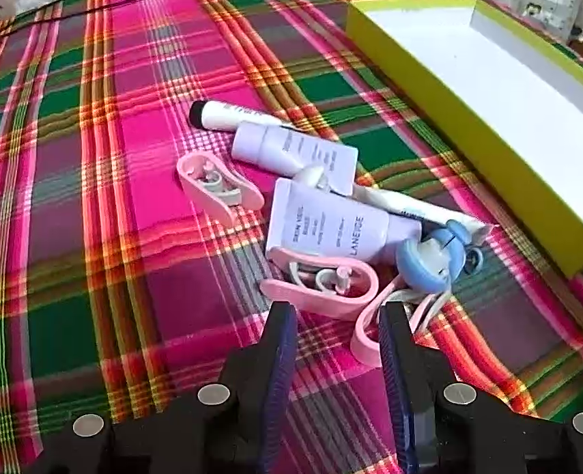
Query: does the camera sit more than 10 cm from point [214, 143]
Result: Yes.
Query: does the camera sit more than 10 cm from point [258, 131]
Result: Yes.
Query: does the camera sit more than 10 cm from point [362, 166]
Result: Yes.
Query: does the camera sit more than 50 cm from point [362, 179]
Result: No.
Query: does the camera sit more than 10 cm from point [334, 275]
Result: Yes.
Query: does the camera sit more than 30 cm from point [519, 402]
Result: No.
